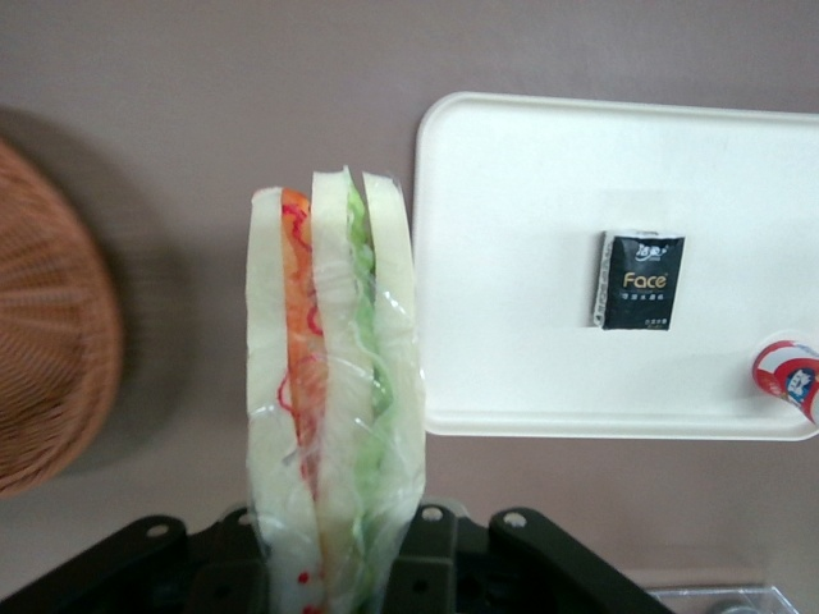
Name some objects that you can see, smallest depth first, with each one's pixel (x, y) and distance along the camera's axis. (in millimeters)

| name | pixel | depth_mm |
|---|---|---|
| black tissue packet | [640, 271] | 363 |
| brown wicker basket | [62, 328] | 370 |
| white tray | [515, 197] | 370 |
| red and white cup | [786, 370] | 392 |

